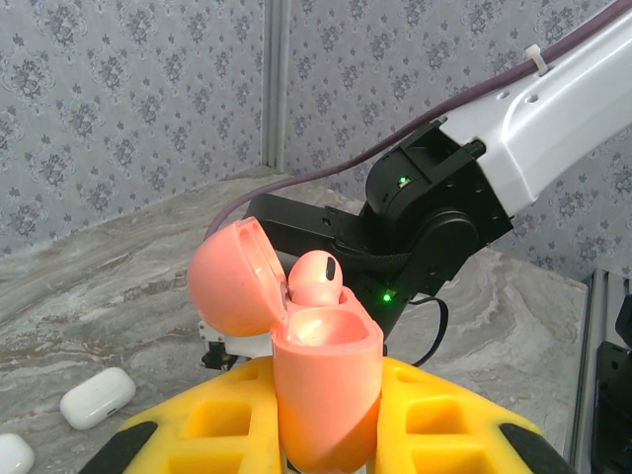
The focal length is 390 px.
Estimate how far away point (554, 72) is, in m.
0.204
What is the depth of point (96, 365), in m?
0.408
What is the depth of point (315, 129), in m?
0.899
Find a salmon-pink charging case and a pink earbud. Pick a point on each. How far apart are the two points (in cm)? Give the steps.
Salmon-pink charging case: pixel (326, 439), depth ≈ 6.8 cm
Pink earbud: pixel (314, 281), depth ≈ 9.4 cm
Gap across the image ≈ 2.5 cm
Depth gap = 9.4 - 6.8 = 2.6 cm
Straight-line distance = √(gap across the image² + depth gap²) = √(2.5² + 2.6²) = 3.6 cm
